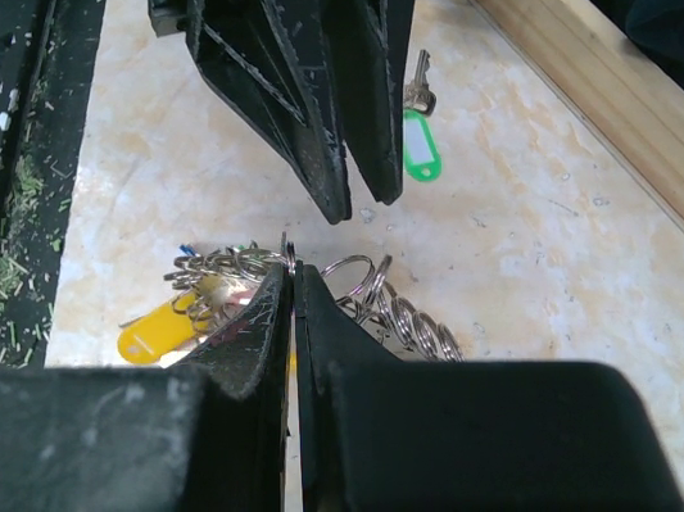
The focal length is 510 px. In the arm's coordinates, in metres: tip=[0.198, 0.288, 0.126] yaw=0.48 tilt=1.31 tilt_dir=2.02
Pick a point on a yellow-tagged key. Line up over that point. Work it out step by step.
Yellow-tagged key: at (161, 331)
Where the gripper would land: (274, 344)
Offset right in the picture ≈ -0.055 m
Offset up in the picture ≈ 0.004 m
Picture right, in the arm's axes = (cos(yaw), sin(yaw)) = (cos(0.48), sin(0.48)) = (0.887, 0.462)
Picture up, in the arm's axes = (-sin(yaw), cos(yaw)) = (-0.462, 0.887)
Move = offset right × picture right + offset up × picture up = -0.055 × (0.887, 0.462) + 0.004 × (-0.462, 0.887) = (-0.051, -0.022) m
New position = tip + move = (0.198, 0.288) + (-0.051, -0.022) = (0.147, 0.266) m
Distance to move = √((-0.051)² + (-0.022)²) = 0.056 m
Already lined up (within 0.02 m)? 0.056 ≥ 0.02, so no
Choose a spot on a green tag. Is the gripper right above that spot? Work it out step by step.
Green tag: at (422, 162)
Where the gripper would land: (274, 344)
Offset right in the picture ≈ 0.086 m
Offset up in the picture ≈ 0.109 m
Picture right, in the arm's axes = (cos(yaw), sin(yaw)) = (cos(0.48), sin(0.48)) = (0.887, 0.462)
Picture up, in the arm's axes = (-sin(yaw), cos(yaw)) = (-0.462, 0.887)
Move = offset right × picture right + offset up × picture up = 0.086 × (0.887, 0.462) + 0.109 × (-0.462, 0.887) = (0.026, 0.136) m
New position = tip + move = (0.198, 0.288) + (0.026, 0.136) = (0.224, 0.424) m
Distance to move = √(0.026² + 0.136²) = 0.138 m
Lined up (within 0.02 m)? 0.138 ≥ 0.02, so no
